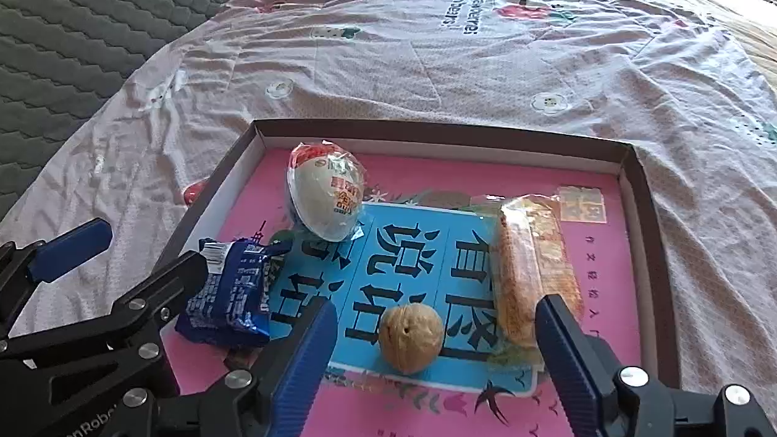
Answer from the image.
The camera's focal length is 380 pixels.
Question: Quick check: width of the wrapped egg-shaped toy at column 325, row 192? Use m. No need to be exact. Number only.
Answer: 0.05

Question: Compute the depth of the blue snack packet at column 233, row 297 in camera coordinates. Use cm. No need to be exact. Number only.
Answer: 19

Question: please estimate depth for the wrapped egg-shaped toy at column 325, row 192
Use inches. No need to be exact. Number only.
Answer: 8

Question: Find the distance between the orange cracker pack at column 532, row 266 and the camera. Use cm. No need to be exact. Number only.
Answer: 19

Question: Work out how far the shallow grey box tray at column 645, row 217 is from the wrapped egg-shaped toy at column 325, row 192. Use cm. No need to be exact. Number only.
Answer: 20

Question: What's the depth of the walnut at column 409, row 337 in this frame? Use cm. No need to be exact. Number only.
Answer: 17

